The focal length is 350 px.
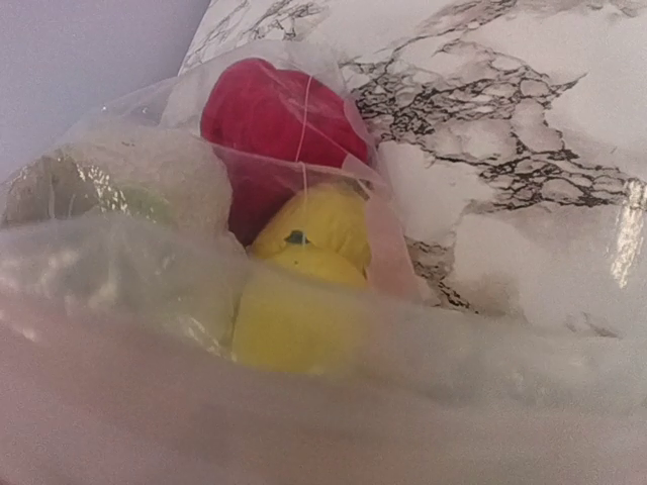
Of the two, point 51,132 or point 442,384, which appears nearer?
point 442,384

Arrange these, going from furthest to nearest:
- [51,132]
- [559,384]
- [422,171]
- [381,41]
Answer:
[51,132] → [381,41] → [422,171] → [559,384]

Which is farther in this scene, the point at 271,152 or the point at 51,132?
the point at 51,132

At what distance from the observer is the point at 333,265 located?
0.345 feet

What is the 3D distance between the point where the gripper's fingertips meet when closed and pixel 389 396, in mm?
26

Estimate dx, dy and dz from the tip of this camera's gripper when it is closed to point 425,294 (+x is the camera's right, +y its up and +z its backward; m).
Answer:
(0.043, 0.030, -0.040)

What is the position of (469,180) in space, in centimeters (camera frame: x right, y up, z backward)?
(6.1, 2.4, -12.8)

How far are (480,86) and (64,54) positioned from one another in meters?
0.591

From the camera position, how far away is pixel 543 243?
103 mm

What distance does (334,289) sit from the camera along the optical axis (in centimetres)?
10.4

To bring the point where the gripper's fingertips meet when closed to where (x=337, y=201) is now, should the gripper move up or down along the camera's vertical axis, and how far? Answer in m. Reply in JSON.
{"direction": "up", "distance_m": 0.064}

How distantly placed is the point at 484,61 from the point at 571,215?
0.078 meters

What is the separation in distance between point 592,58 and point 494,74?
0.044 metres

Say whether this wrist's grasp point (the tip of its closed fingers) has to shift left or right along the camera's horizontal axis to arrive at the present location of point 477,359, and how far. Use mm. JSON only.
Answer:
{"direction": "right", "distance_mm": 55}

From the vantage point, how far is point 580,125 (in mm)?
96

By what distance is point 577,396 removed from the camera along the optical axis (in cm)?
8.4

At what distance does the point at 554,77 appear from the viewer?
0.342 feet

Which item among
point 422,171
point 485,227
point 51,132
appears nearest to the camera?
point 485,227

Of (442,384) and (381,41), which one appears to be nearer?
(442,384)

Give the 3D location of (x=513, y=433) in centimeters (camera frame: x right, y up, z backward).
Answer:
(6.8, -6.7, -9.4)

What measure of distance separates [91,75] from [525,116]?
594 millimetres

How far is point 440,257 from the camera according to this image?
0.132 metres

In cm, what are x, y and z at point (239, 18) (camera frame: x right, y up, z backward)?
(-8.6, 25.1, -33.5)

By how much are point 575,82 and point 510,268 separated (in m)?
0.077

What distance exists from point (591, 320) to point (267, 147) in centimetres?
12.8

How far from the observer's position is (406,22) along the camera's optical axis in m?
0.162

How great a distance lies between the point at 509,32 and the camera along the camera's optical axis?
11.9 cm
